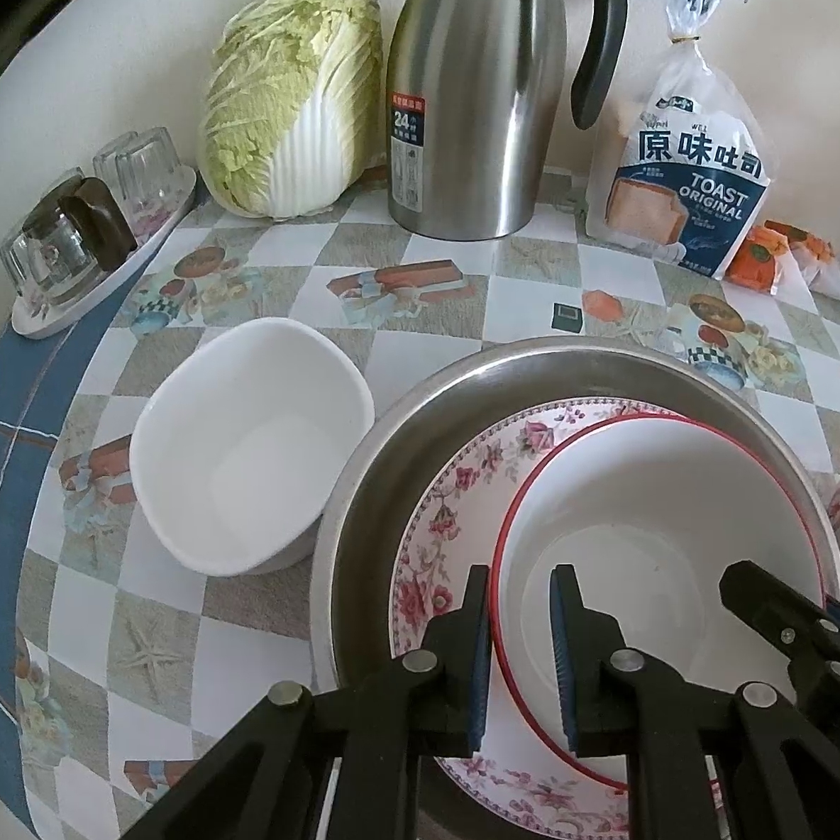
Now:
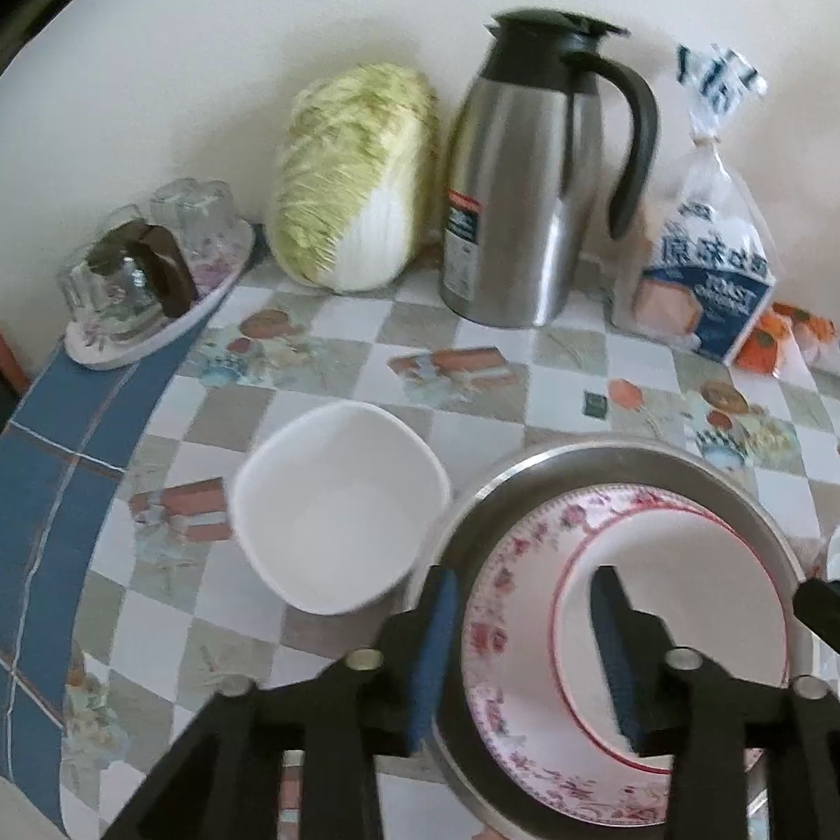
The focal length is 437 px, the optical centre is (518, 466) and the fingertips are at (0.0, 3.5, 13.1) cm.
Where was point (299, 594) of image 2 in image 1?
[195, 551]
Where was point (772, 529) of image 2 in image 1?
[783, 452]
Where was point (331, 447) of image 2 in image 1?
[245, 373]
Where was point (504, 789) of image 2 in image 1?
[452, 801]
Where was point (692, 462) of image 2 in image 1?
[683, 371]
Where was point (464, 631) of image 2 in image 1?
[391, 595]
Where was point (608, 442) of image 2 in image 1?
[577, 346]
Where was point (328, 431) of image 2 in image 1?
[241, 354]
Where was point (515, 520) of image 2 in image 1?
[459, 445]
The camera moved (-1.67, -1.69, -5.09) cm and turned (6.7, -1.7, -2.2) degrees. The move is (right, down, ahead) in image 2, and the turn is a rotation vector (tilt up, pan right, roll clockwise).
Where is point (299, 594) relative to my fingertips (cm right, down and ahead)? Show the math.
Same point in image 1: (195, 551)
Lens distortion: too large to triangulate
Depth ~ 18.1 cm
Right of the camera ~ -10.3 cm
Down from the camera ~ 6.0 cm
From the fingertips = (right, down, depth) - fingertips = (-10.3, 6.0, 18.1) - (0.0, 3.5, 13.1) = (-10.3, 2.5, 5.0) cm
If I closed now, would that point be between the fingertips? no
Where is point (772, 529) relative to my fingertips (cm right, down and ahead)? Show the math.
Same point in image 1: (783, 452)
Lens distortion: significant, but it mostly cancels in the depth
Without the rotation = (783, 452) rotated by (-6.7, 1.7, 2.2) degrees = (802, 514)
Parallax in x = 802 - 772 = 30 px
Pixels from centre = 802 - 518 = 284 px
Depth = (focal length * move right - pixels from centre * move ahead) / parallax = (437 * (-1.67) - 284 * (-5.09)) / 30 = (-729.79 - (-1445.56)) / 30 = 715.77 / 30 = 23.9 cm
Right of the camera ~ 15.9 cm
Down from the camera ~ 4.0 cm
From the fingertips = (right, down, depth) - fingertips = (15.9, 4.0, 23.9) - (0.0, 3.5, 13.1) = (15.9, 0.5, 10.8) cm
If I closed now, would that point be between the fingertips? no
